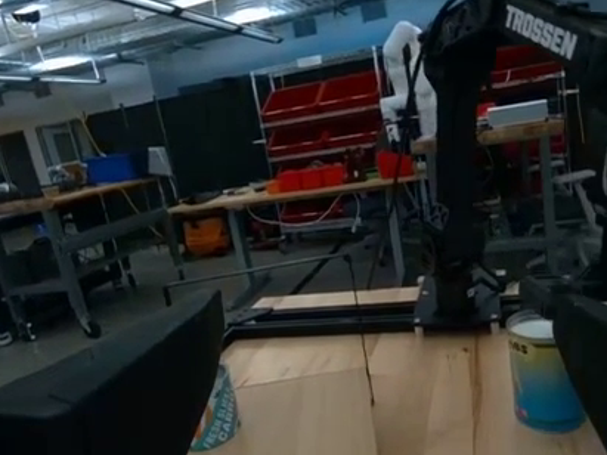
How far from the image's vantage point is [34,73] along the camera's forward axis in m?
5.270

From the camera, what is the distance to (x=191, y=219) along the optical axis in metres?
4.048

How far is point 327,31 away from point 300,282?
2.999 metres

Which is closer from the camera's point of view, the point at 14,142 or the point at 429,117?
the point at 429,117

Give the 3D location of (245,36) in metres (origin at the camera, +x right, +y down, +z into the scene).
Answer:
(-0.594, -2.030, 5.193)

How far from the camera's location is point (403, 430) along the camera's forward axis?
1.581ft

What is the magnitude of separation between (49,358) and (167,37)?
3.490 metres

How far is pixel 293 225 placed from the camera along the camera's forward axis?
140.52 inches

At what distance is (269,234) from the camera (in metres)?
3.820

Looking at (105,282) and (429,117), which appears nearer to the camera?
(429,117)

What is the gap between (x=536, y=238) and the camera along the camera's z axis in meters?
2.466

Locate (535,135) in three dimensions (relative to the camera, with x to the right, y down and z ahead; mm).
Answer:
(1137, -454, 2232)

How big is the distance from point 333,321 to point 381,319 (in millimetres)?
79

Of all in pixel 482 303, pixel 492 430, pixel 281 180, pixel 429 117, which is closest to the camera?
pixel 492 430

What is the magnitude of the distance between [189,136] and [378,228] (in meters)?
1.898

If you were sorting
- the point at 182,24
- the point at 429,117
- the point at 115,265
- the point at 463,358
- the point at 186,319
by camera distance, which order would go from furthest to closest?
the point at 182,24 > the point at 115,265 > the point at 429,117 > the point at 463,358 > the point at 186,319

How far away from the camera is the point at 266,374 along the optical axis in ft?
2.161

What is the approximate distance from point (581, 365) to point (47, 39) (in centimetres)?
590.7

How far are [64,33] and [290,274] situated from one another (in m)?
3.514

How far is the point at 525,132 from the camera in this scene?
2229mm

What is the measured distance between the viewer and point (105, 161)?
377.8cm

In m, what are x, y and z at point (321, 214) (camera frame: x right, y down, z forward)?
(0.141, -0.092, 3.549)

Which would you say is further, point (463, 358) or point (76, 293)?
point (76, 293)
